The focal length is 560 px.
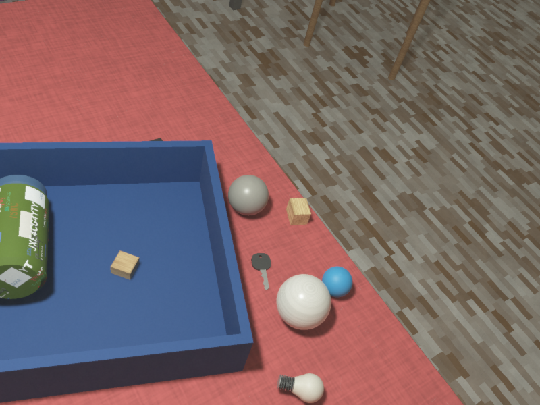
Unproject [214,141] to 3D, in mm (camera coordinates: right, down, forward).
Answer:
(-86, -96, 874)

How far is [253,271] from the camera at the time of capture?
2.413 feet

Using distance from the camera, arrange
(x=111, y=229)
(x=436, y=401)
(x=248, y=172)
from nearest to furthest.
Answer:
(x=436, y=401) → (x=111, y=229) → (x=248, y=172)

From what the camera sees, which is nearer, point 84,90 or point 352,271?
point 352,271

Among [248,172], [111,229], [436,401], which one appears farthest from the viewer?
[248,172]

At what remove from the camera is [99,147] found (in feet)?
2.362

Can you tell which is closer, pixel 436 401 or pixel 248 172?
pixel 436 401

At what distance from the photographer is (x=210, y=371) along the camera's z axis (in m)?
0.626

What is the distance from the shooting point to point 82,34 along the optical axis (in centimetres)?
97.8

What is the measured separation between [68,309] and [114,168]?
0.202 meters

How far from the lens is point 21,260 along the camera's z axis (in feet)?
1.933

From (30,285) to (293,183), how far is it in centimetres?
126.6

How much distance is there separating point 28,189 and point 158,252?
0.568ft

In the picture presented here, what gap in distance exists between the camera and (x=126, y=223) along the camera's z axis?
741 mm

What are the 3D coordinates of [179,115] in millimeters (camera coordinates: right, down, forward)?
(-146, -140, 897)

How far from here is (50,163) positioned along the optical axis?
2.371 ft

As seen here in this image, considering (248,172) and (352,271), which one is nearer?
(352,271)

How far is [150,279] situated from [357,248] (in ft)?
3.580

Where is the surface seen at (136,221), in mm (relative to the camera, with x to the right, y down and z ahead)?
(-178, 26, 745)

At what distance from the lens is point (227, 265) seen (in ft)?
2.123

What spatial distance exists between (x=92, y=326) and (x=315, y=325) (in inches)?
10.18

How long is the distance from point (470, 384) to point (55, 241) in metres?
1.201

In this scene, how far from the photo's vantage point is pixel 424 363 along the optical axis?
698 millimetres
